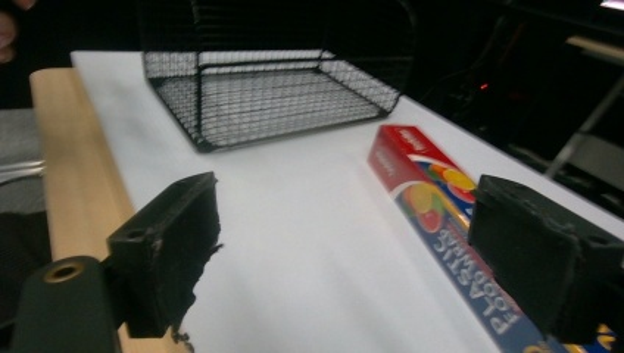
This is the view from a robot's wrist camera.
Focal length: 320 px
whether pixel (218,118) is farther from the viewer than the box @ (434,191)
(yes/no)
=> Yes.
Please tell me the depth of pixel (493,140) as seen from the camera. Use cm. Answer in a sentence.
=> I'd estimate 182.9 centimetres.
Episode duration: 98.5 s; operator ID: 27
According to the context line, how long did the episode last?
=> The episode lasted 98.5 seconds.
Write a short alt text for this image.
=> A robot gripper's dark fingers over a white table with a box of plastic food wrap and a black wire basket.
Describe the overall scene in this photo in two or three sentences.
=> A white tabletop with a light wood-coloured edge holds a black wire mesh basket and a long red and blue box of plastic food wrap. Two dark gripper fingers reach in from the lower left and the right. The background is dark and blurry, with a small red light visible.
